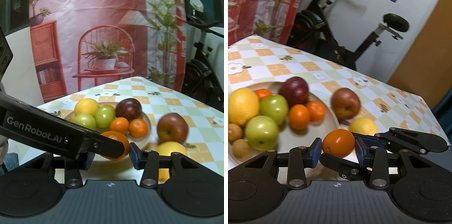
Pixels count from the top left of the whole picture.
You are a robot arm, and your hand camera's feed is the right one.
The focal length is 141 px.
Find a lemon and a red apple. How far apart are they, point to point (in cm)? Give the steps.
Lemon: pixel (363, 126), depth ≈ 23.6 cm
Red apple: pixel (346, 102), depth ≈ 26.4 cm
Difference across the image ≈ 5.0 cm
Depth difference = 26.4 - 23.6 = 2.8 cm
Straight-line distance = √(difference across the image² + depth difference²) = √(5.0² + 2.8²) = 5.7 cm
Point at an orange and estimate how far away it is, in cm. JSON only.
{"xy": [338, 142], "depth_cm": 15.0}
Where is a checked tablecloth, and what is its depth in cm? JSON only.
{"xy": [269, 69], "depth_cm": 32.1}
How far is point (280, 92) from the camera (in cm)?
22.0
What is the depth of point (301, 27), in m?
1.05
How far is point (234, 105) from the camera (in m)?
0.15
